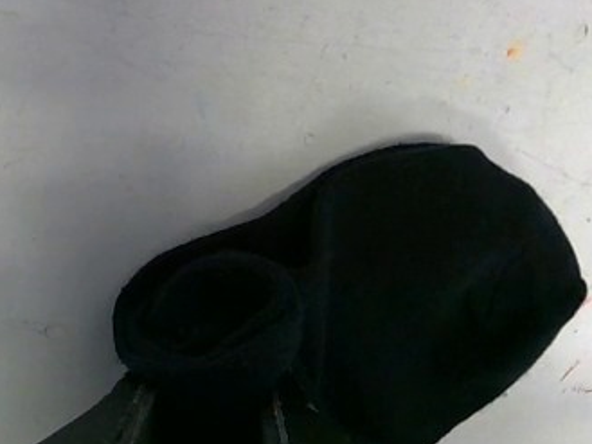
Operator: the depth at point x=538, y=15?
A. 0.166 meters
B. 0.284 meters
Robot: A.
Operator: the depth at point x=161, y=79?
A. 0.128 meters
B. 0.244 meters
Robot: A.
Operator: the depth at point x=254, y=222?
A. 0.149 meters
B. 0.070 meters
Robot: A.
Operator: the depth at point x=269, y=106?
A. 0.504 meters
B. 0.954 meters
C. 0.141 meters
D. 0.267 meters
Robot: C.
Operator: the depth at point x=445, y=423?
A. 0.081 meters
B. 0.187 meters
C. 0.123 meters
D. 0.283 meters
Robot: B.
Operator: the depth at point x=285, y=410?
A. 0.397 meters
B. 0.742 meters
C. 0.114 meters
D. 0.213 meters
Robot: C.
